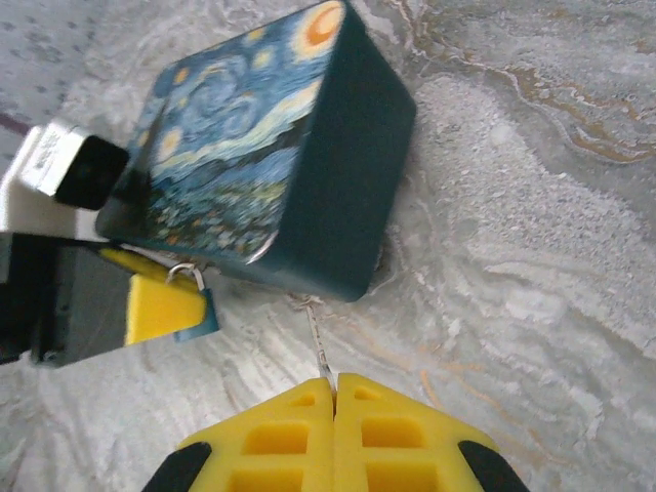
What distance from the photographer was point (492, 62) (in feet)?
0.751

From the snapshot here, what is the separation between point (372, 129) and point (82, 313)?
0.171m

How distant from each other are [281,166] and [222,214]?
1.41 inches

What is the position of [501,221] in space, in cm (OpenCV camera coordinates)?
(8.6, -1.2, 20.0)

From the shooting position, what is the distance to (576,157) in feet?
0.624

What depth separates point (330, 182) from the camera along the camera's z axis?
0.572 ft

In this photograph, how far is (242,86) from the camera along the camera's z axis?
20.4 centimetres

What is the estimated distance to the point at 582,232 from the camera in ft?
0.589

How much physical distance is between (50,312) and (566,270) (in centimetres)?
25.1

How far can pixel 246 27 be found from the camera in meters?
0.379

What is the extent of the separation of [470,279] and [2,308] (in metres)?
0.223

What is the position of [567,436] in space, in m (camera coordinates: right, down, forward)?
(0.097, 0.077, 0.161)

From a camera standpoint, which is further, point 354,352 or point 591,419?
point 354,352

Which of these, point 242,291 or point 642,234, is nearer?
point 642,234

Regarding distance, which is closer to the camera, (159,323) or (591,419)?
(591,419)

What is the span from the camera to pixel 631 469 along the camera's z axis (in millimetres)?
148

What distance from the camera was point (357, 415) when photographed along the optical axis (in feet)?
0.236
